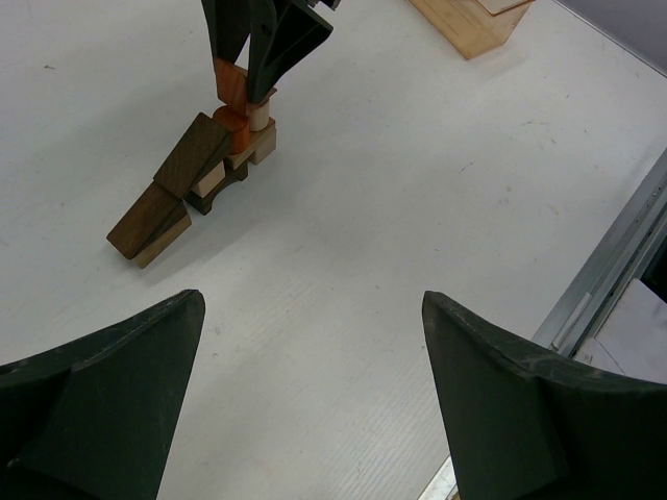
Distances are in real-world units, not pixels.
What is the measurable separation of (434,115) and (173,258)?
32.2 cm

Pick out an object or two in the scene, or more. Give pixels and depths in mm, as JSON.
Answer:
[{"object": "pale wooden slab", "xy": [469, 31], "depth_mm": 487}]

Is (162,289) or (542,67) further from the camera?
(542,67)

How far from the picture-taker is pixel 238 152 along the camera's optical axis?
0.351 m

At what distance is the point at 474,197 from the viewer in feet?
1.402

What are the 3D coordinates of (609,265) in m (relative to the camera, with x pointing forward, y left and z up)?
(0.419, -0.293, -0.012)

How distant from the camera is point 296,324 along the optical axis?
34.9 centimetres

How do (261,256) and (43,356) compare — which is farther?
(261,256)

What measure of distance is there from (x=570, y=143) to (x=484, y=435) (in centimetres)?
49.2

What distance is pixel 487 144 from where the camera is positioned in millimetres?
458

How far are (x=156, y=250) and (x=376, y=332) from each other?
7.92 inches

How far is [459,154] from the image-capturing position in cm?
44.6

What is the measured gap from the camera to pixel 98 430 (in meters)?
0.084

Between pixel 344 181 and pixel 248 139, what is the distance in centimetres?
10.7

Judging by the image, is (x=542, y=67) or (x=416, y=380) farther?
(x=542, y=67)

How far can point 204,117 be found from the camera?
1.034 ft

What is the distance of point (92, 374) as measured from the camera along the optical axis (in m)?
0.081

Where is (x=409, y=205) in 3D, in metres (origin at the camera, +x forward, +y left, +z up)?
(0.412, -0.084, 0.049)
